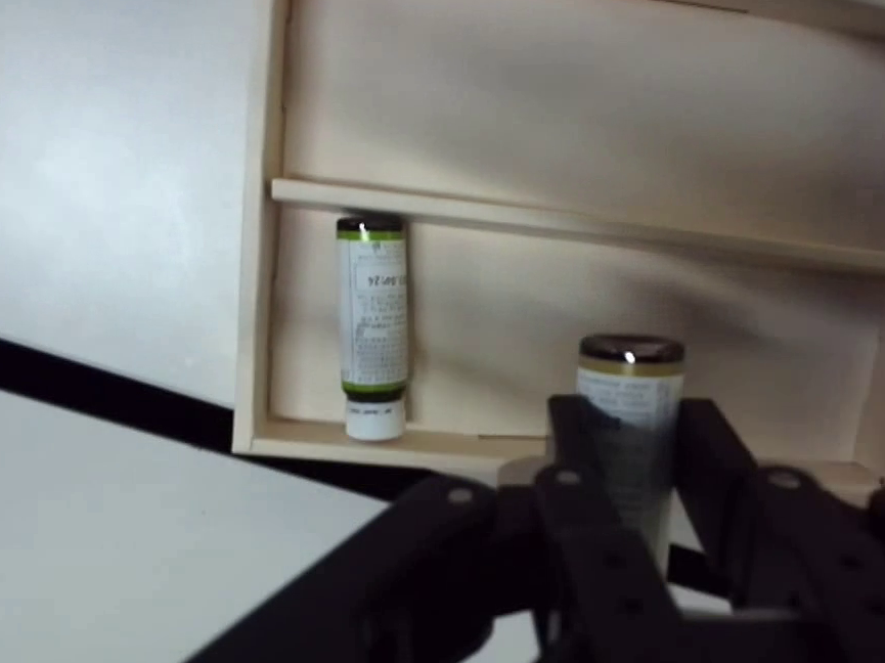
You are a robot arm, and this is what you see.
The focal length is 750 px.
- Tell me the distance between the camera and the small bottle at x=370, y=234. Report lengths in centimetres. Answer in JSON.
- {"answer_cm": 25.7}
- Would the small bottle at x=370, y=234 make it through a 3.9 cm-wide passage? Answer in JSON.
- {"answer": true}
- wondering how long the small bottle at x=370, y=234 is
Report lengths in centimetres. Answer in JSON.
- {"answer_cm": 8.1}
